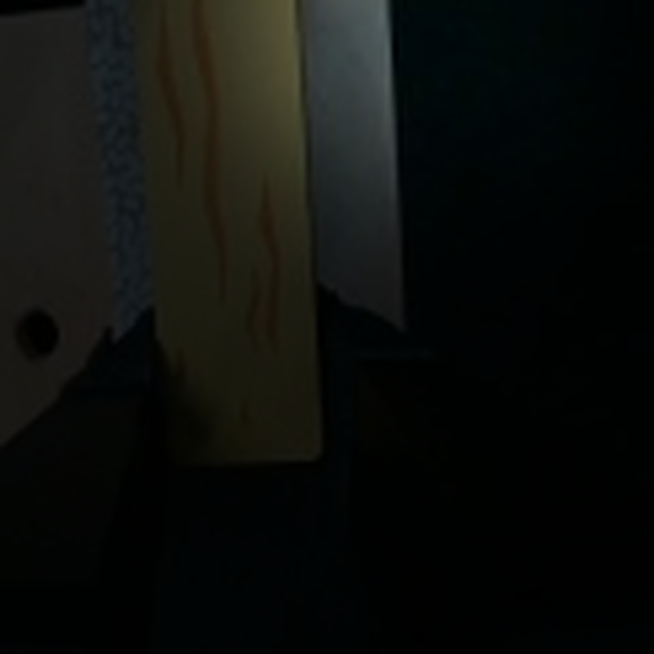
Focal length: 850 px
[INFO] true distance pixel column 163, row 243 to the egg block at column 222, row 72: 2 cm
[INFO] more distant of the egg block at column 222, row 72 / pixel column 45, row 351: pixel column 45, row 351
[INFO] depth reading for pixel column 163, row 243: 12 cm
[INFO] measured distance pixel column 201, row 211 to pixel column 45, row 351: 6 cm
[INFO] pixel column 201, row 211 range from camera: 12 cm
